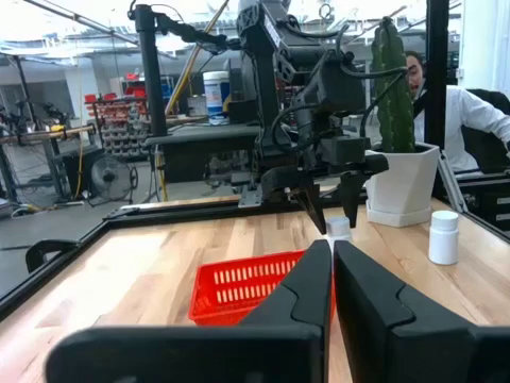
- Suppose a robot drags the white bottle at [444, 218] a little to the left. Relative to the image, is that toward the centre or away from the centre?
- Toward the centre
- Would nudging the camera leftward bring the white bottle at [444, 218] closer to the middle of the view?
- No
